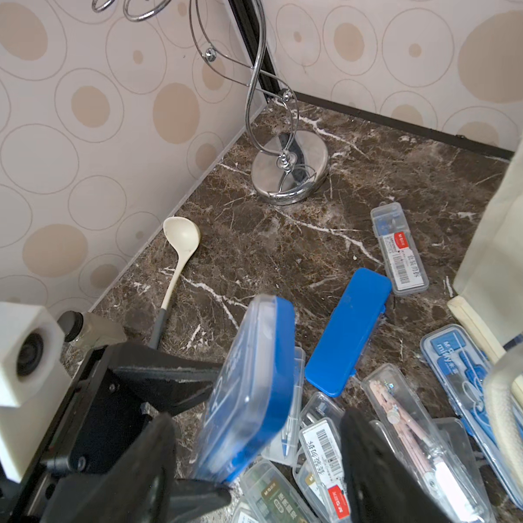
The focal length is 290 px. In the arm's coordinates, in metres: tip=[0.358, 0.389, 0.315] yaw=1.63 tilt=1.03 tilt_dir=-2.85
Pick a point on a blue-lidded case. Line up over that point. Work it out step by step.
Blue-lidded case: at (250, 400)
Going straight down, the gripper lands at: (258, 426)
Error right in the picture ≈ 0.000 m
Error up in the picture ≈ 0.006 m
Picture right, in the arm's axes = (cos(yaw), sin(yaw)) = (cos(1.63), sin(1.63)) = (-0.059, 0.998)
Picture up, in the arm's axes = (-sin(yaw), cos(yaw)) = (-0.998, -0.059)
Move = error right · picture right + error up · picture up = 0.000 · (-0.059, 0.998) + 0.006 · (-0.998, -0.059) = (-0.006, 0.000) m
Target = tip + move = (0.358, 0.389) + (-0.006, 0.000) = (0.352, 0.389) m
Length of the move = √((-0.006)² + 0.000²) = 0.006 m
Lined up before the move (within 0.02 m)? 0.006 < 0.02, so yes
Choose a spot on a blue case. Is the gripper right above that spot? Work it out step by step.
Blue case: at (354, 317)
Going straight down, the gripper lands at: (258, 426)
Error right in the picture ≈ 0.024 m
Error up in the picture ≈ 0.126 m
Picture right, in the arm's axes = (cos(yaw), sin(yaw)) = (cos(1.63), sin(1.63)) = (-0.059, 0.998)
Picture up, in the arm's axes = (-sin(yaw), cos(yaw)) = (-0.998, -0.059)
Move = error right · picture right + error up · picture up = 0.024 · (-0.059, 0.998) + 0.126 · (-0.998, -0.059) = (-0.127, 0.017) m
Target = tip + move = (0.358, 0.389) + (-0.127, 0.017) = (0.231, 0.406) m
Length of the move = √((-0.127)² + 0.017²) = 0.128 m
Lined up (within 0.02 m)? 0.128 ≥ 0.02, so no
